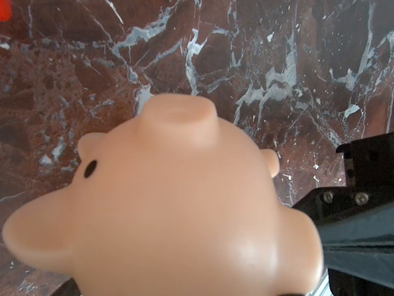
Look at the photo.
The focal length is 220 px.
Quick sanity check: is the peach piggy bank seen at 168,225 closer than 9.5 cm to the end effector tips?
yes
